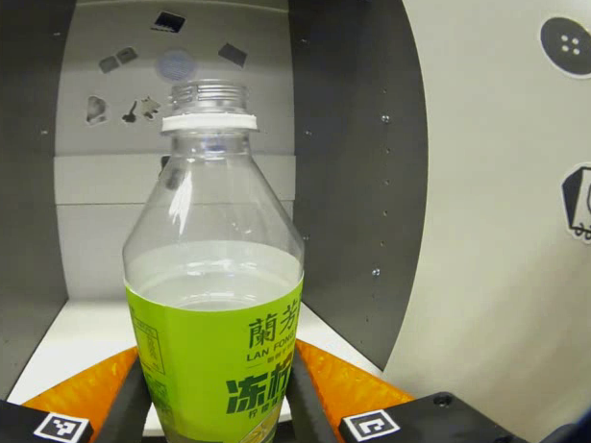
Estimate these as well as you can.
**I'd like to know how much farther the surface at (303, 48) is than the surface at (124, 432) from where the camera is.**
By about 33.2 cm.

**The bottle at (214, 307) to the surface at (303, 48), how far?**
roughly 45.3 cm

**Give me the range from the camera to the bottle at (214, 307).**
8.0 cm, roughly.

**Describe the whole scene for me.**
A clear plastic bottle with a green label and no cap is held between the gripper's orange-and-black fingers, which carry black-and-white square markers. Behind it is a recess with dark grey side panels and a light back wall with small stickers on it. A pale panel with more stickers is on the right.

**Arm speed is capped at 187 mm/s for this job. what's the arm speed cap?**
187 mm/s

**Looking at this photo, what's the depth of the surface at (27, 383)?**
15.5 cm from the camera.

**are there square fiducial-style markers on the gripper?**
Yes, there are.

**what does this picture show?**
A gripper's-eye view of an uncapped, green-labelled clear plastic bottle in front of a grey and white recess with stickers.

